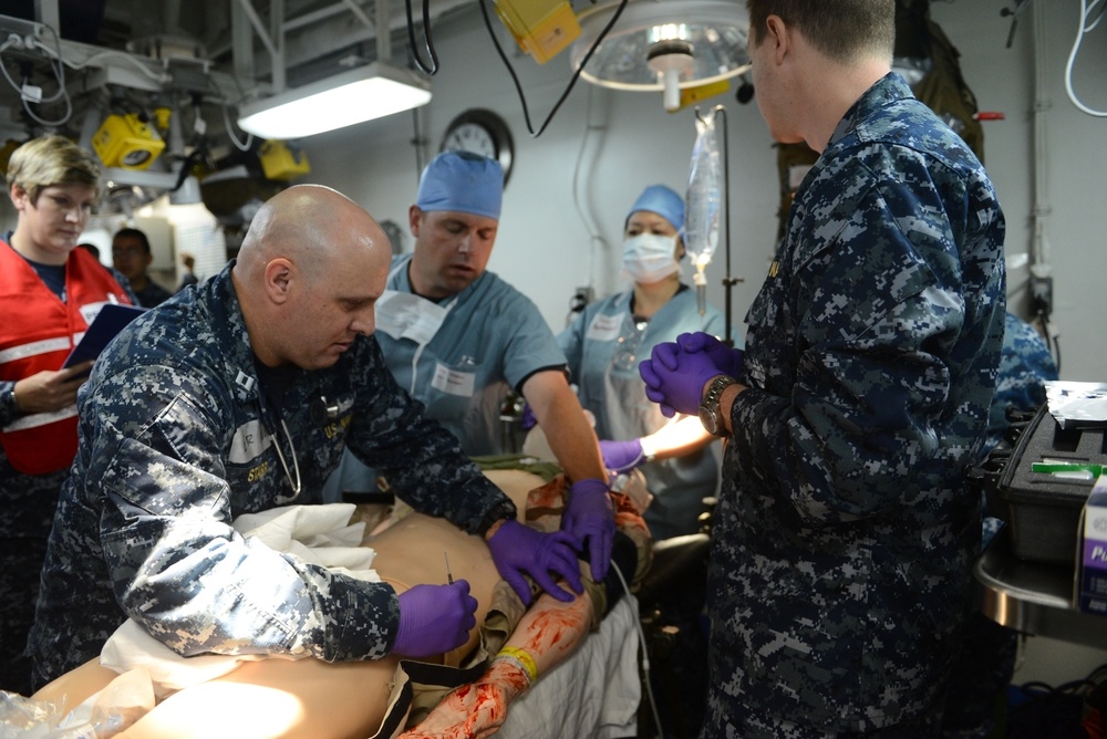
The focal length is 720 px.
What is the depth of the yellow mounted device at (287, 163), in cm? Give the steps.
Edge pixels: (259, 161), (308, 161)
Actual size ≈ 35.0 cm
Apparent size = 308 − 259 = 49 px
Distance from the camera = focal length × actual size / apparent size = 720 × 35.0 / 49 = 514.3 cm
